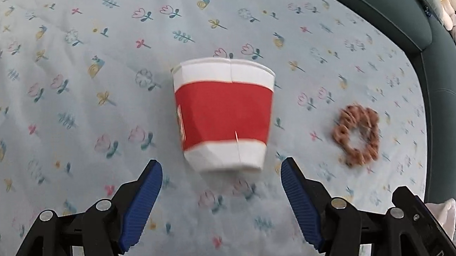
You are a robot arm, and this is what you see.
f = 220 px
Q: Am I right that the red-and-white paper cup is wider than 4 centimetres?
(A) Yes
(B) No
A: A
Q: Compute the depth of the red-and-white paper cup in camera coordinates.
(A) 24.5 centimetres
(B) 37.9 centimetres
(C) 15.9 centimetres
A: C
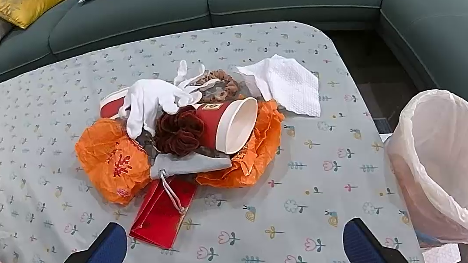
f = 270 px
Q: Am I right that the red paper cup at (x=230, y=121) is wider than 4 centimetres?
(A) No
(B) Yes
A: B
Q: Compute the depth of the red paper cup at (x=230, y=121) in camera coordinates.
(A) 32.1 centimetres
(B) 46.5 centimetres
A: A
